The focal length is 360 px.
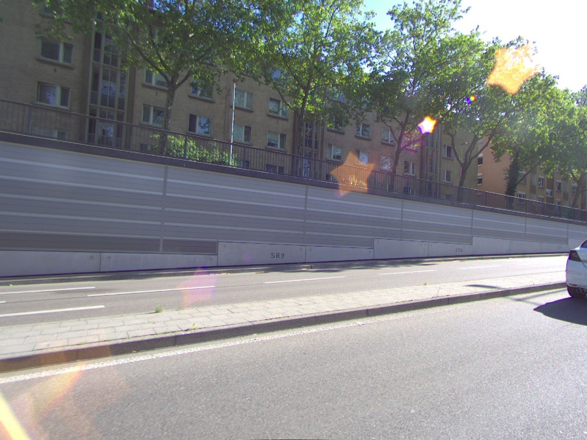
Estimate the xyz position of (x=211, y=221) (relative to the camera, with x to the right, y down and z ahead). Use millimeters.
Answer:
(-3141, 46, 13864)

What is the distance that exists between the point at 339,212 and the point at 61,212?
11.1 meters

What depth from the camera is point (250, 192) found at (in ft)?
48.3

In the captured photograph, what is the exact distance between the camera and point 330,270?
44.0ft

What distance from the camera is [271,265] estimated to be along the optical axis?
14.4m

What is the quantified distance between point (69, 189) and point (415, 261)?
49.2ft

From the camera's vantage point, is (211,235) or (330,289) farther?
(211,235)

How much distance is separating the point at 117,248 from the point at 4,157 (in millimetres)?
4050

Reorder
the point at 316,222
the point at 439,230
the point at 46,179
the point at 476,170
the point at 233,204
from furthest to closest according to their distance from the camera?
the point at 476,170
the point at 439,230
the point at 316,222
the point at 233,204
the point at 46,179

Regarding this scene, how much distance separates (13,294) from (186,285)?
3762 mm

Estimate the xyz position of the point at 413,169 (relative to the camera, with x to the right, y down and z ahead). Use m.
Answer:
(13.19, -5.29, 39.69)

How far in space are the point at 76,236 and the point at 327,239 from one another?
992 cm

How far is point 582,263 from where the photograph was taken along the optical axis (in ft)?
22.0

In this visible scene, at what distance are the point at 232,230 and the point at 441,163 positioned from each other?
34.6 m

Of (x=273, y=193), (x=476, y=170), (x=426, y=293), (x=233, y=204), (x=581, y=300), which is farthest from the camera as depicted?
(x=476, y=170)

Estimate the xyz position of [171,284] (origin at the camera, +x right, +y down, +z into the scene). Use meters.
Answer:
(-3.21, 1.64, 9.49)

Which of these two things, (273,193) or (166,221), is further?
(273,193)

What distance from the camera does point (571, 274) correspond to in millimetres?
6773

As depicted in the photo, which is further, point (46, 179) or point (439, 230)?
point (439, 230)

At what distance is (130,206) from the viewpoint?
12417 millimetres

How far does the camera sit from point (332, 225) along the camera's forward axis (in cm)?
1683

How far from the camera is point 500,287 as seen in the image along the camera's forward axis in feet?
25.4

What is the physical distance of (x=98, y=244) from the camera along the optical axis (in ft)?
39.0
